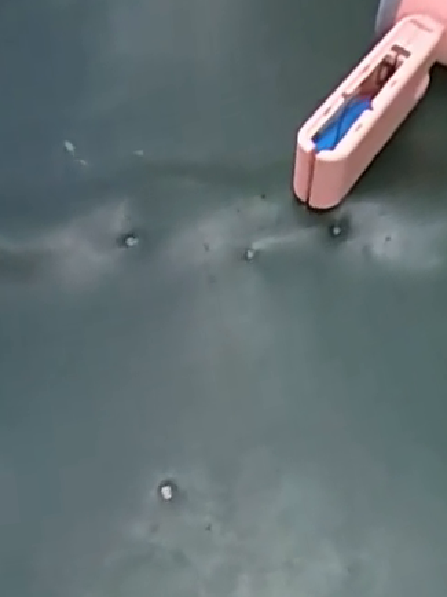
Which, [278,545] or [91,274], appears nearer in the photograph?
[278,545]

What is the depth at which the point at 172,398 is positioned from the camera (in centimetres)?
38.0

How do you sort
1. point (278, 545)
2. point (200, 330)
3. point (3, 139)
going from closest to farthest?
point (278, 545) < point (200, 330) < point (3, 139)

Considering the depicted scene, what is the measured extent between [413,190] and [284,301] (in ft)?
0.30

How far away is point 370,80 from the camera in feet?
1.37

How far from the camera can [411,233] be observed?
0.42m

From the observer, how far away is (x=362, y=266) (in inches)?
16.36

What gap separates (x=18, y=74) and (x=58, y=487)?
0.757 ft

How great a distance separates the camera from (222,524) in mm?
354

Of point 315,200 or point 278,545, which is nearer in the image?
point 278,545

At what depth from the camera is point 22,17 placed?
1.626 feet

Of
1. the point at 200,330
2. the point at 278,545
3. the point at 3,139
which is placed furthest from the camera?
the point at 3,139

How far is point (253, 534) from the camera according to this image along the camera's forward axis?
0.35 m

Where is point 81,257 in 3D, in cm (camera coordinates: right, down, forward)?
(-6.9, -1.9, 41.6)

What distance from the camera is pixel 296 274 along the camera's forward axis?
0.42m

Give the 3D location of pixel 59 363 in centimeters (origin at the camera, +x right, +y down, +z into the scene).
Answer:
(-7.5, 3.0, 38.7)

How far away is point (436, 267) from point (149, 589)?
0.20 meters

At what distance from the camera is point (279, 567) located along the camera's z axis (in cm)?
34.7

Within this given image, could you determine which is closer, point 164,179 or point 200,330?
point 200,330

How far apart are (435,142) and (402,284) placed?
8.5 centimetres

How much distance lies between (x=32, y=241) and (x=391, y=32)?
20.2cm

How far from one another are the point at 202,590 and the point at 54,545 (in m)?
0.07

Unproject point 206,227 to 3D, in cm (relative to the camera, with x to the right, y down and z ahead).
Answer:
(-0.8, -3.4, 42.5)
